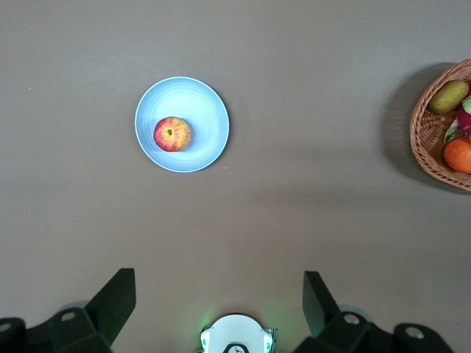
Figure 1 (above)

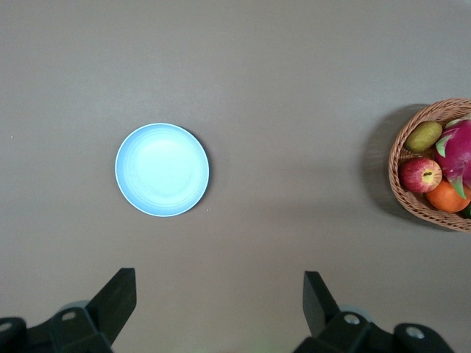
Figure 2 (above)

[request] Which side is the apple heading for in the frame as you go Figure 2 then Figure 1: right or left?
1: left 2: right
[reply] 1
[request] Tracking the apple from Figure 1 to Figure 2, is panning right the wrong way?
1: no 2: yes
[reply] 1
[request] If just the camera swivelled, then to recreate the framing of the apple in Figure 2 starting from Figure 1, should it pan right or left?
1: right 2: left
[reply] 2
